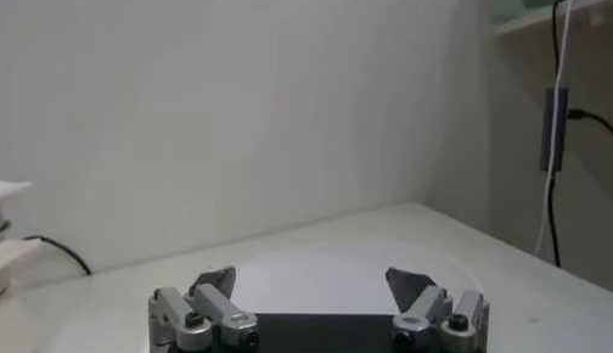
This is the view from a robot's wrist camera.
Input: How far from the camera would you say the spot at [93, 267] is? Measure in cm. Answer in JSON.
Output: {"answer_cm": 63.9}
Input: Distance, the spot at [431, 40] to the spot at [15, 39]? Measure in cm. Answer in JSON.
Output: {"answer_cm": 66.6}
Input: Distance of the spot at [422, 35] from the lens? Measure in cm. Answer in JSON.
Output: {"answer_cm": 70.7}
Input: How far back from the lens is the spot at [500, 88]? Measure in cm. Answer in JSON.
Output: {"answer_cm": 75.6}
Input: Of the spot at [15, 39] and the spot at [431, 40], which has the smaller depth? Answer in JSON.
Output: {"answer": "spot at [15, 39]"}
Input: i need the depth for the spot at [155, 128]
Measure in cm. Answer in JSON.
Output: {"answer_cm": 63.3}
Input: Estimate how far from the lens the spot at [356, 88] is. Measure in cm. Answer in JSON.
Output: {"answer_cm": 69.3}
